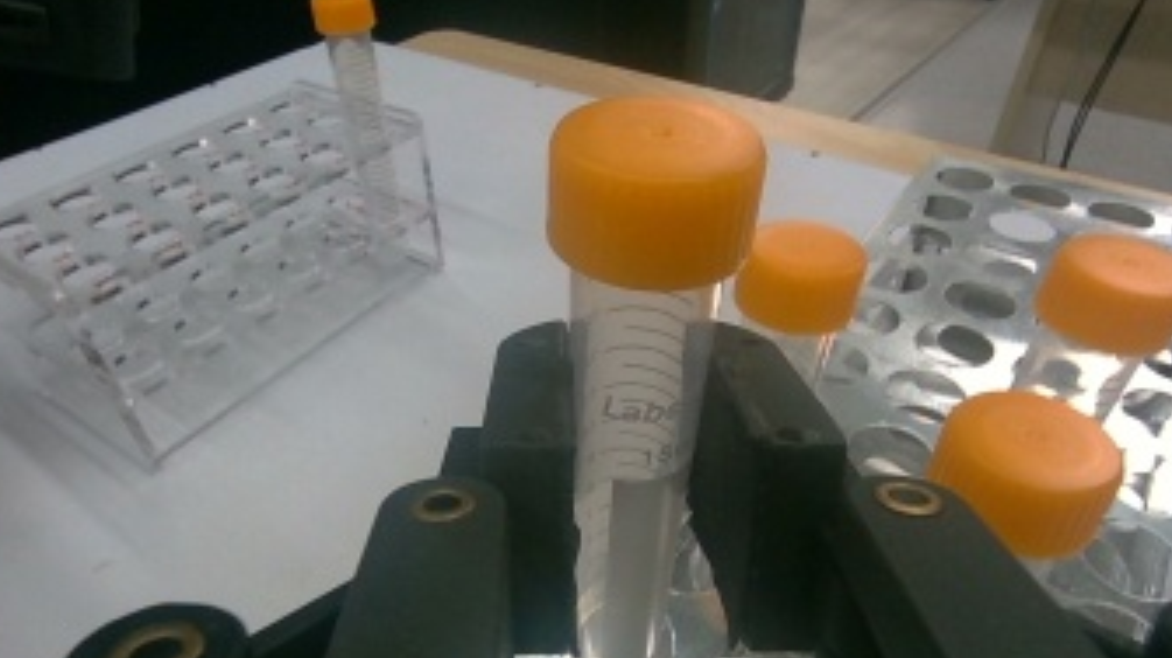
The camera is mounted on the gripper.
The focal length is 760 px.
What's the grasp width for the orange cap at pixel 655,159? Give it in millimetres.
17

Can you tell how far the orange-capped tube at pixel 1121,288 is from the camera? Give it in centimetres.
11.6

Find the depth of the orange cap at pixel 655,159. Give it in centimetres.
6.2

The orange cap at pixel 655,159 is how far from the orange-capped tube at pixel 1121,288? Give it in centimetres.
9.5

